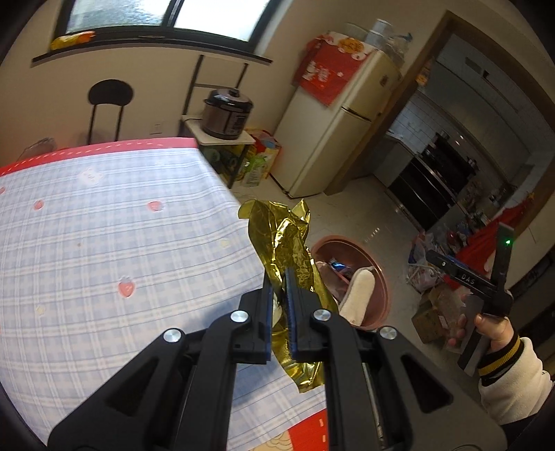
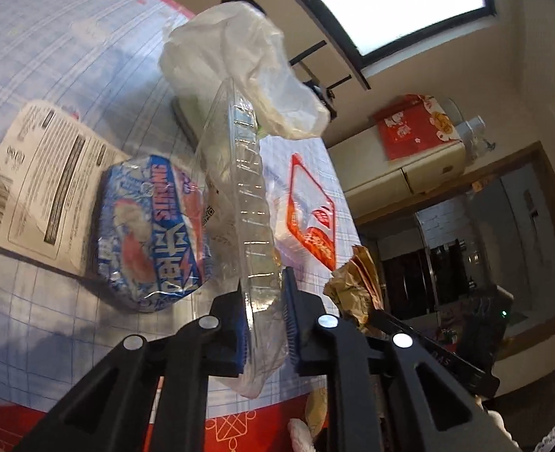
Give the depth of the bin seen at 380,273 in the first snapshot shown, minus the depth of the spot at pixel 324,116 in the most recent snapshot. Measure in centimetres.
34.8 cm.
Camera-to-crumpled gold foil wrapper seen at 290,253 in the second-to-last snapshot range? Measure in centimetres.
~13.2 cm.
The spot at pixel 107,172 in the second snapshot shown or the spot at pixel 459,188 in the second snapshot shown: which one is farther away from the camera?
The spot at pixel 459,188 in the second snapshot shown.
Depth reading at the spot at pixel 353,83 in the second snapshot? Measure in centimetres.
~143.6 cm.
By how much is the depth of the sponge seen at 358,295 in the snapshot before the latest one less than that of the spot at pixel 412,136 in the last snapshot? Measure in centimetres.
100.1 cm.
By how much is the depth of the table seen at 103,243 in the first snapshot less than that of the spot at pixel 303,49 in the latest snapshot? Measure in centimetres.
91.5 cm.
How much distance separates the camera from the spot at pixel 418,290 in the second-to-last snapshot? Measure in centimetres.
~175.2 cm.
